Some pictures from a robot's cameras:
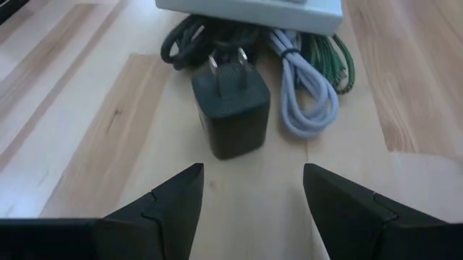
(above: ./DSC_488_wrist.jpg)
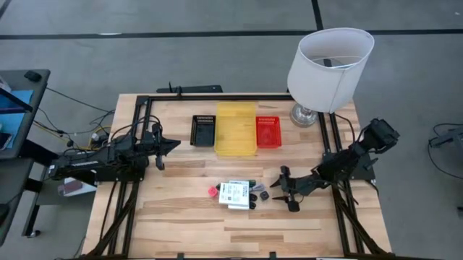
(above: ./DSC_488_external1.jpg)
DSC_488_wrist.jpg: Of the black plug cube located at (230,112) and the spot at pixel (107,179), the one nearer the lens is the black plug cube located at (230,112).
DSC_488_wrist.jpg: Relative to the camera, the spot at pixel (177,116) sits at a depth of 148 millimetres.
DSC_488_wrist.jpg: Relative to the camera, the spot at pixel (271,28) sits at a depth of 154 millimetres.
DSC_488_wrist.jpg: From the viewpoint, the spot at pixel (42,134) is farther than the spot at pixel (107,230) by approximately 106 millimetres.
